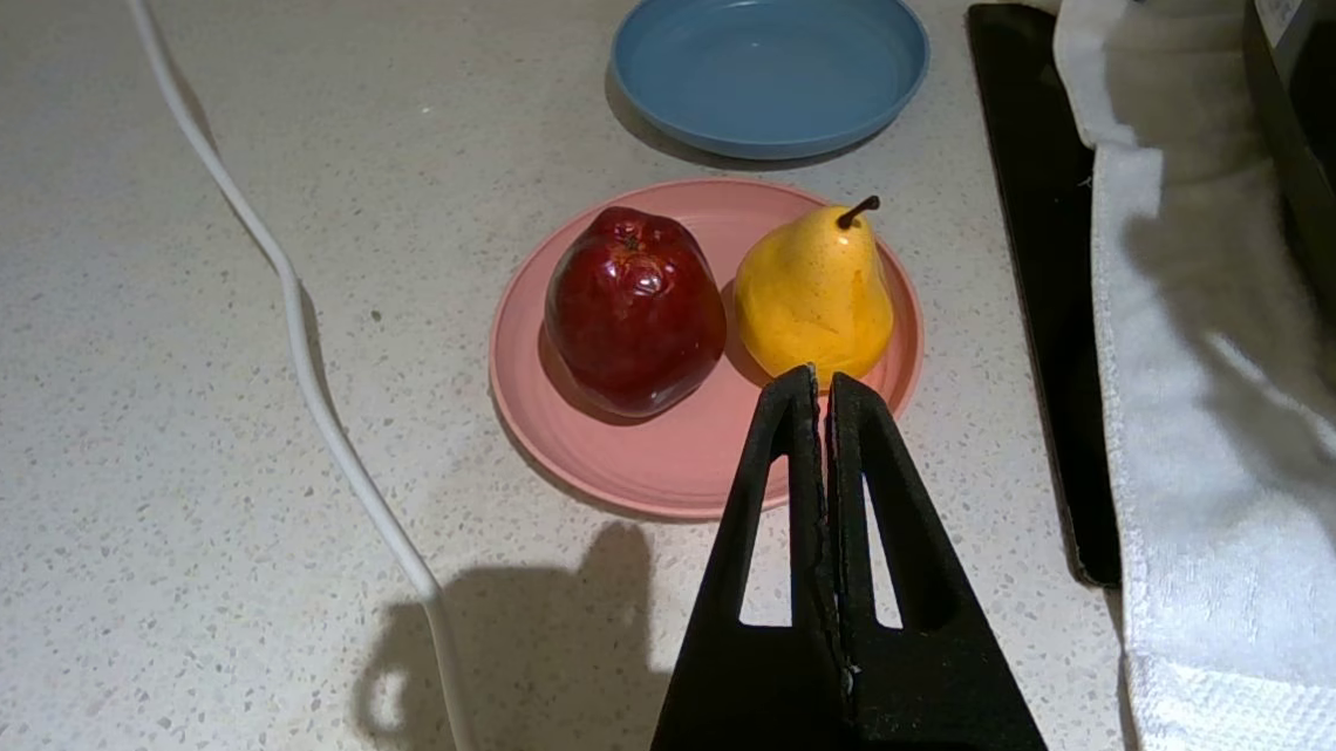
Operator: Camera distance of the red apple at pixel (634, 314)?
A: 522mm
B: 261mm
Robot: B: 261mm
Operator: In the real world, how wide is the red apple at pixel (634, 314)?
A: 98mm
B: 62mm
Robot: B: 62mm
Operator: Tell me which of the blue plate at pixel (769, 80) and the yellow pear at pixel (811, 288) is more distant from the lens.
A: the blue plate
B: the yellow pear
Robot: A: the blue plate
